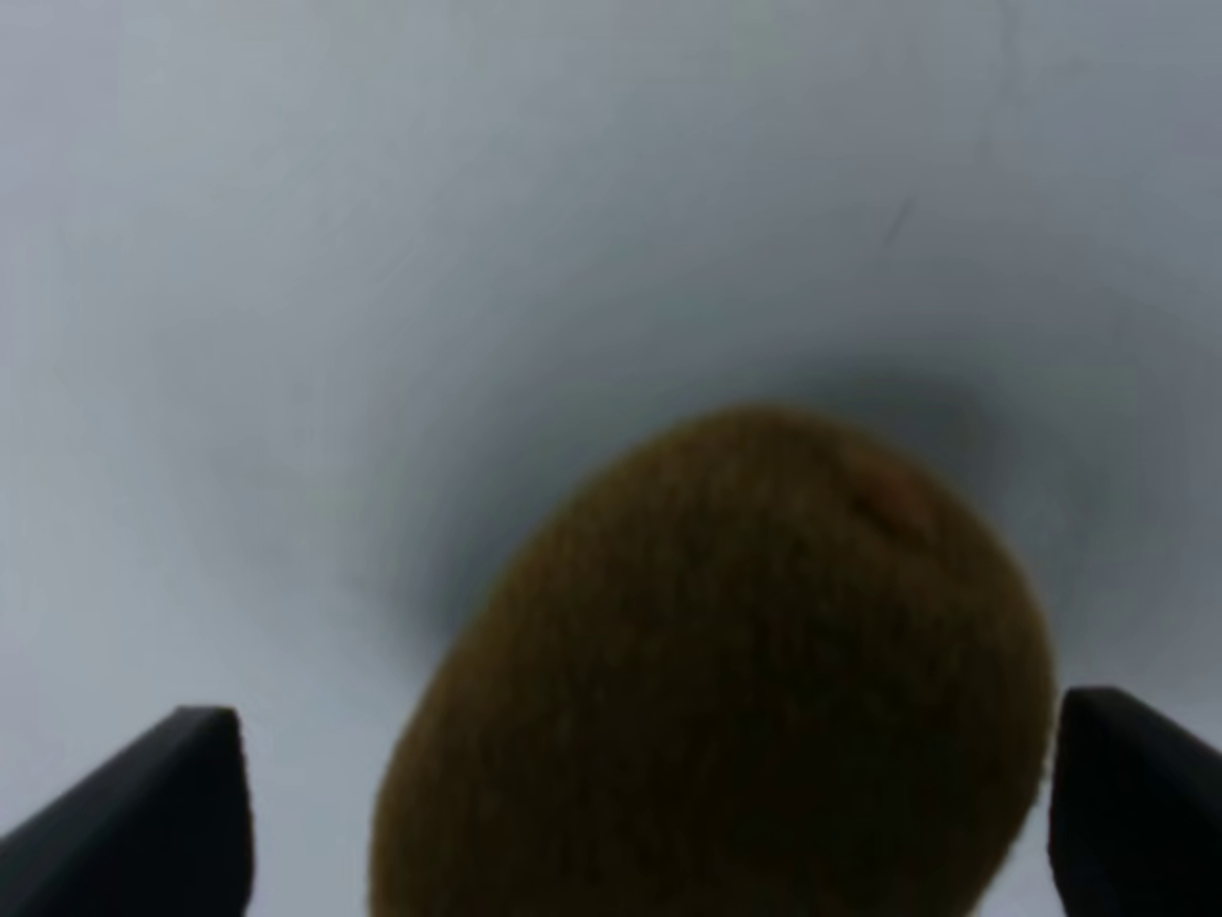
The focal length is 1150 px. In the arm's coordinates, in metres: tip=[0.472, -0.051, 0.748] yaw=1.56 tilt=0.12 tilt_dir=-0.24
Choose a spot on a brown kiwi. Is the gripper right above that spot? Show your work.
Brown kiwi: pixel (753, 686)
Spot straight below the gripper: (648, 610)
Gap right in the picture ≈ 0.008 m
Gap up in the picture ≈ 0.022 m (measured parallel to the ground, though from here the point appears below the landing spot)
Picture right, in the arm's axes = (cos(yaw), sin(yaw)) = (cos(1.56), sin(1.56)) = (0.011, 1.000)
Picture up, in the arm's axes = (-sin(yaw), cos(yaw)) = (-1.000, 0.011)
Move = gap right × picture right + gap up × picture up = 0.008 × (0.011, 1.000) + 0.022 × (-1.000, 0.011) = (-0.022, 0.008) m
Target = tip + move = (0.472, -0.051) + (-0.022, 0.008) = (0.450, -0.043) m
Distance to move = √((-0.022)² + 0.008²) = 0.023 m
Lined up (within 0.02 m)? 0.023 ≥ 0.02, so no
